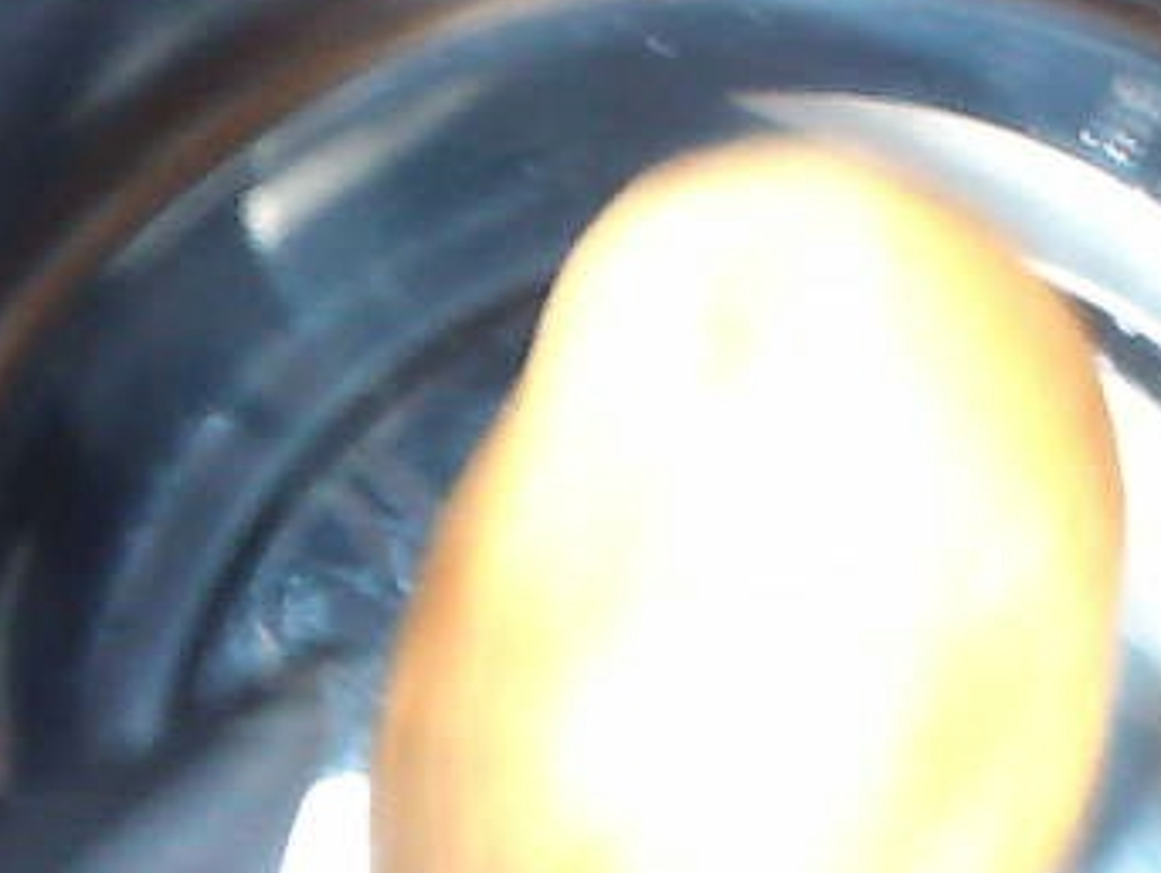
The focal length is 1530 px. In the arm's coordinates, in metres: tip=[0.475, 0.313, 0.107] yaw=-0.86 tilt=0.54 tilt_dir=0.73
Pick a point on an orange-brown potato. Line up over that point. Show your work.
Orange-brown potato: at (751, 657)
Spot straight below the gripper: (789, 747)
Gap right in the image ~ -0.003 m
Gap up in the image ~ 0.008 m
Image right, in the arm's axes = (cos(yaw), sin(yaw)) = (cos(-0.86), sin(-0.86)) = (0.652, -0.758)
Image up, in the arm's axes = (-sin(yaw), cos(yaw)) = (0.758, 0.652)
Move = gap right * image right + gap up * image up = -0.003 * (0.652, -0.758) + 0.008 * (0.758, 0.652) = (0.004, 0.007) m
Target = tip + move = (0.475, 0.313) + (0.004, 0.007) = (0.479, 0.320) m
Length of the move = sqrt(0.004**2 + 0.007**2) = 0.008 m
Lined up to begin with (within 0.02 m)? 0.008 < 0.02, so yes
